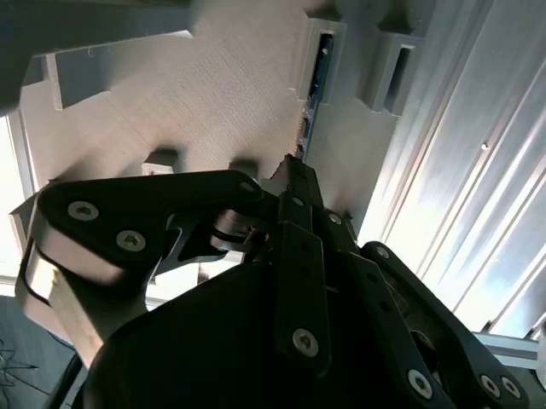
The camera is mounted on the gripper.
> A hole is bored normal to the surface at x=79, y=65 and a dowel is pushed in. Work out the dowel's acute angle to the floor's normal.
~89 deg
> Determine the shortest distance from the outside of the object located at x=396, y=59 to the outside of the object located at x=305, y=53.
~19 mm
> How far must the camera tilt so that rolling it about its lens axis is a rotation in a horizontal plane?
~30 deg
